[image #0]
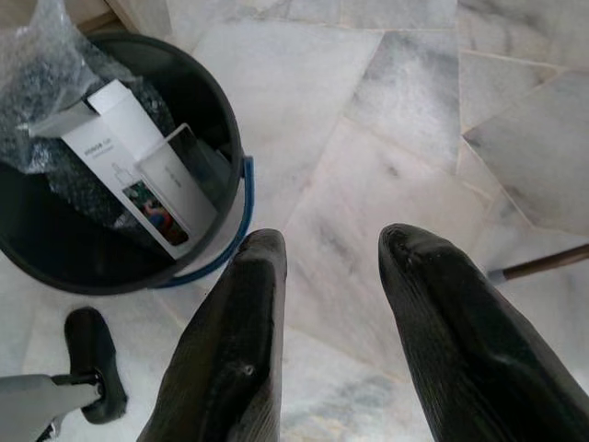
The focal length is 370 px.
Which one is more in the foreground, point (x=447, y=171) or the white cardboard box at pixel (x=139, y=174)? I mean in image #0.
The white cardboard box at pixel (x=139, y=174)
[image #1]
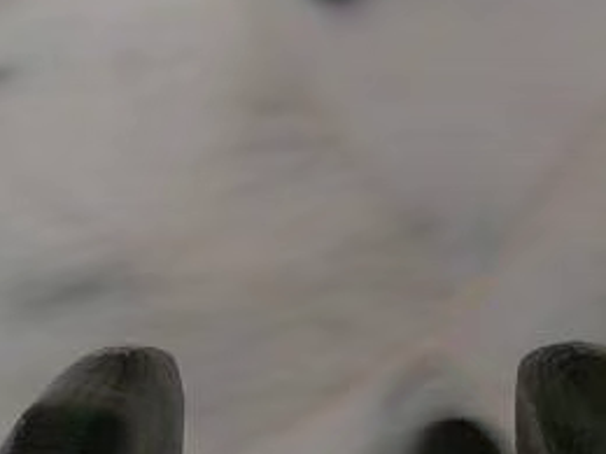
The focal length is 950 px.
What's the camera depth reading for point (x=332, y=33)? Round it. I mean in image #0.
28 in
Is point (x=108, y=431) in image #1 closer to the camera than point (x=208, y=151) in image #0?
Yep
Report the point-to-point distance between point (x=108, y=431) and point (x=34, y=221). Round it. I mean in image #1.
27 in
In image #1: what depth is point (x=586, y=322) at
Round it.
24 in
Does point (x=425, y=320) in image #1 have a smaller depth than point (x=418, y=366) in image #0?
Nope
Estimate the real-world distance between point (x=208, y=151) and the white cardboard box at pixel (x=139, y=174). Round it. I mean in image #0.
5 in
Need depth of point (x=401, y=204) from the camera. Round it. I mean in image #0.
26 in
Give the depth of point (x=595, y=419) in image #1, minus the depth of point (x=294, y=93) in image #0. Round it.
-25 in
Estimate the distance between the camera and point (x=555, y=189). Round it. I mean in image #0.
26 in
